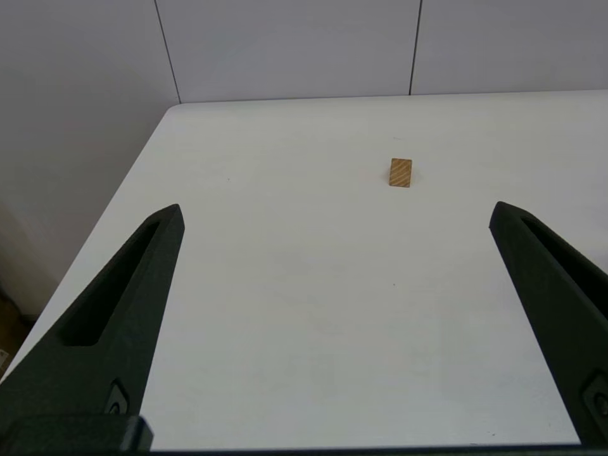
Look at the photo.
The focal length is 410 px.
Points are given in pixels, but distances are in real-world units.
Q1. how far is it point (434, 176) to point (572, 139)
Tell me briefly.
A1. Roughly 0.231 m in a straight line.

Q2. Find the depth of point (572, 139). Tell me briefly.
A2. 0.568 m.

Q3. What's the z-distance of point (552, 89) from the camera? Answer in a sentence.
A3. The camera is 0.692 m from point (552, 89).

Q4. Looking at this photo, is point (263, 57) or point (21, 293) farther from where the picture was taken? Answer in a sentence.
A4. It would be point (21, 293).

